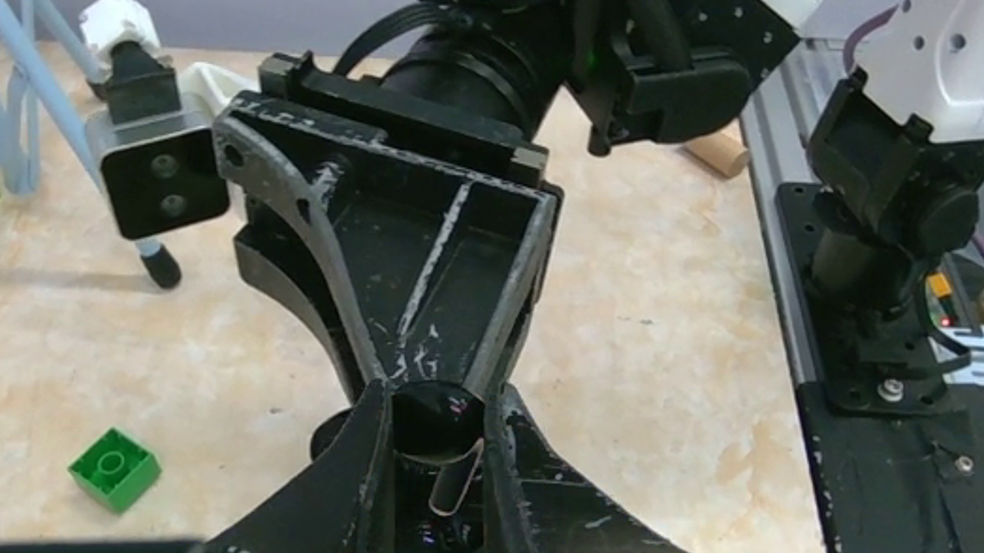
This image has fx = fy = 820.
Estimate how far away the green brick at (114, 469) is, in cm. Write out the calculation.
Physical span ≈ 3.9 cm
Opposite edges: (90, 446), (141, 494)
Span in pixels = √((141 - 90)² + (494 - 446)²) = 70 px
Distance = focal length · physical span / span in pixels = 820 · 3.9 / 70 = 45.7 cm
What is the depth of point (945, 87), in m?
0.38
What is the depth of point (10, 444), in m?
0.46
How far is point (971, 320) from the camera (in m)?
0.51
